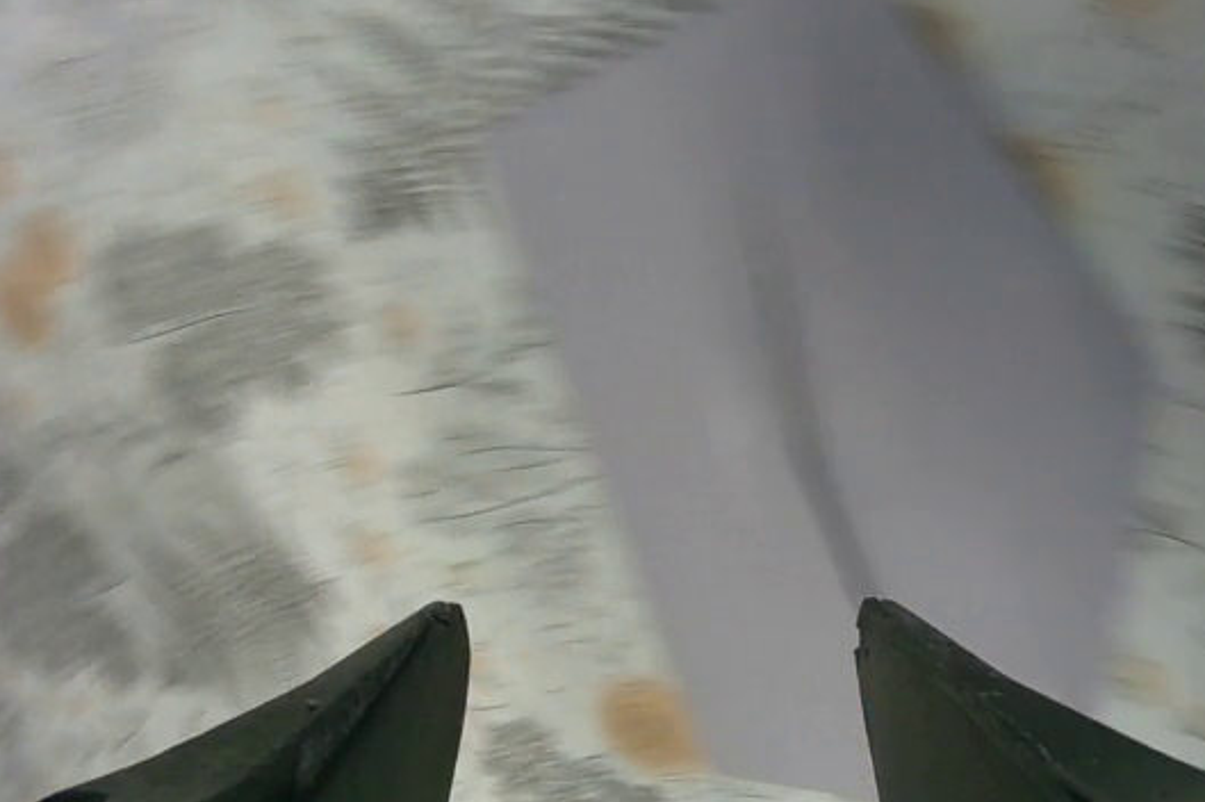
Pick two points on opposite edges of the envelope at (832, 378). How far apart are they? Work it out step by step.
Actual span: about 14.9 cm
Edge pixels: (602, 466), (1090, 280)
Apparent span = sqrt((1090 - 602)^2 + (466 - 280)^2) = 522 px
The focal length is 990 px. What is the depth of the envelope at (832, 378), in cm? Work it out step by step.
Distance from the camera = focal length * actual span / apparent span = 990 * 14.9 / 522 = 28.3 cm
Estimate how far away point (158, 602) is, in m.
0.461
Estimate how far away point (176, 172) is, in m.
0.347
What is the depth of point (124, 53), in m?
0.335
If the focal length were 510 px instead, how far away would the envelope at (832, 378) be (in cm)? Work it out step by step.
Distance from the camera = focal length * actual span / apparent span = 510 * 14.9 / 522 = 14.6 cm
